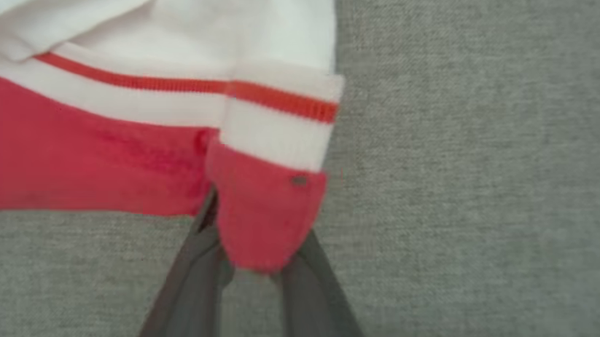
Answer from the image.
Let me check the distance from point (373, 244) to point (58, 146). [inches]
Close to 3.7 inches.
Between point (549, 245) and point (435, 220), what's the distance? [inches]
They're about 1.3 inches apart.
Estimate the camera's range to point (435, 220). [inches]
The camera is 4.3 inches from point (435, 220).
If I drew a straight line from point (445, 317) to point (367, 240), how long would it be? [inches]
Somewhere around 1.2 inches.
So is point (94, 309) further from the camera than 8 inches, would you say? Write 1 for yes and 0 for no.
0
